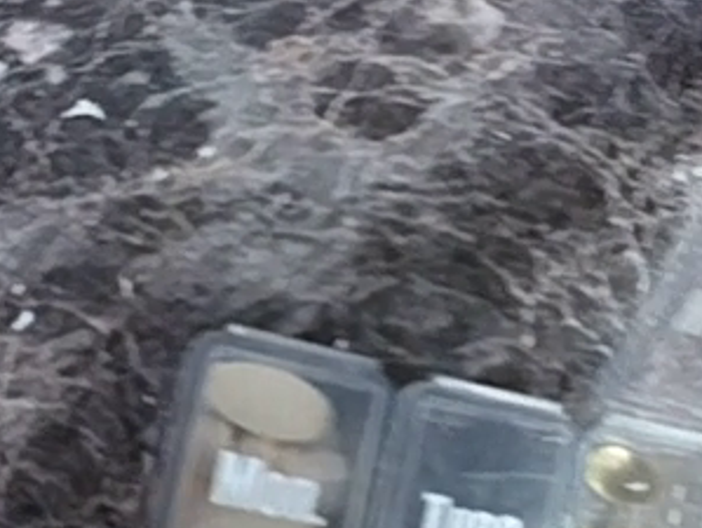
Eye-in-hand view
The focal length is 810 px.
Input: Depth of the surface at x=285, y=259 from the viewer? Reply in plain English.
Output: The camera is 129 mm from the surface at x=285, y=259.
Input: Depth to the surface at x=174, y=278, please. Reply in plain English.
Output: About 125 mm.
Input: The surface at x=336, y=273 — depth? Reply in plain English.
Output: 131 mm.
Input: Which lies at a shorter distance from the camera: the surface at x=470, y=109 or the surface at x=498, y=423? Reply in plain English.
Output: The surface at x=498, y=423 is closest.
